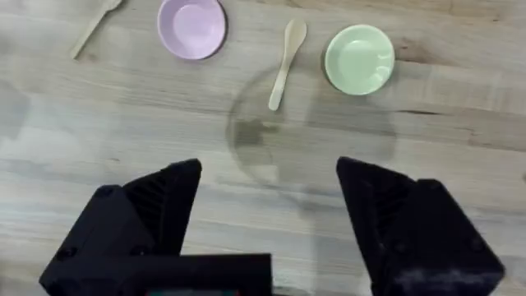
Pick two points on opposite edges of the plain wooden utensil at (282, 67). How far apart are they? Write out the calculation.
Actual size ~ 10.5 cm
Edges: (268, 104), (300, 20)
Size in pixels = sqrt((300 - 268)**2 + (104 - 20)**2) = 90 px
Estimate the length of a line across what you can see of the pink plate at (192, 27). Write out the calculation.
Actual size ~ 7.9 cm
Edges: (158, 30), (226, 30)
Size in pixels = 226 - 158 = 68 px
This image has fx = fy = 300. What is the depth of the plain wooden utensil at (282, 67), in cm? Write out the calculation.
Depth = focal length * actual size / size in pixels = 300 * 10.5 / 90 = 35.0 cm
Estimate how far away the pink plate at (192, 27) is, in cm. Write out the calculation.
Depth = focal length * actual size / size in pixels = 300 * 7.9 / 68 = 34.9 cm
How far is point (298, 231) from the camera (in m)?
0.40
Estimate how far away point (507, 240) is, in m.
0.39
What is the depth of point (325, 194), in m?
0.39
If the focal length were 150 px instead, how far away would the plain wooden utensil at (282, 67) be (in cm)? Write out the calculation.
Depth = focal length * actual size / size in pixels = 150 * 10.5 / 90 = 17.5 cm
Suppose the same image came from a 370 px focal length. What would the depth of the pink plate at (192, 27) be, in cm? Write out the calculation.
Depth = focal length * actual size / size in pixels = 370 * 7.9 / 68 = 43.0 cm
